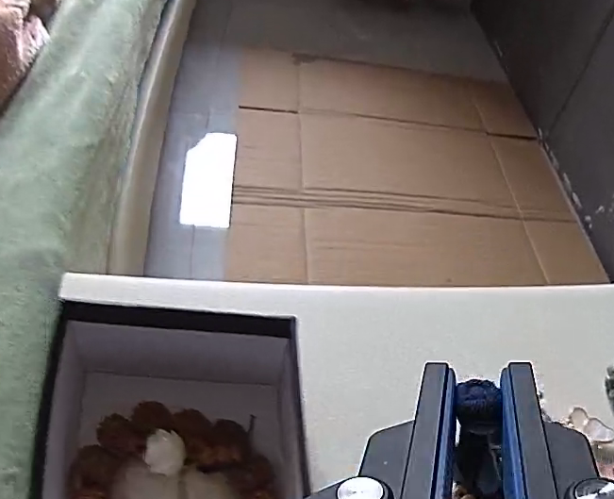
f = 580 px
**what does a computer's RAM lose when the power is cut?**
its stored data

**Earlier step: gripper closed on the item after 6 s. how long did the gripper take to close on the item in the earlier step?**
It took 6 s.

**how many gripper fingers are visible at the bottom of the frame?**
There are two gripper fingers.

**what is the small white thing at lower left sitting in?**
It's in the open box with the dark rim, along with some reddish-brown round things.

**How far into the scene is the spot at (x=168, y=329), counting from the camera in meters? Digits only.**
0.246

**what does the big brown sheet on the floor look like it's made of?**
corrugated cardboard

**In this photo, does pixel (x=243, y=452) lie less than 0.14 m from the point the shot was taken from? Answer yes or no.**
No

